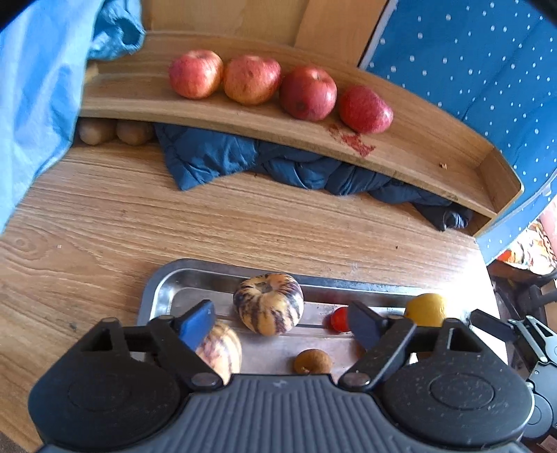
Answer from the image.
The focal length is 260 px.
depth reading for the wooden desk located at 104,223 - 21.6 cm
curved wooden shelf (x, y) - 418,153
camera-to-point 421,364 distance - 6.1 cm
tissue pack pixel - Not in the image
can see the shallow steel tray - Yes
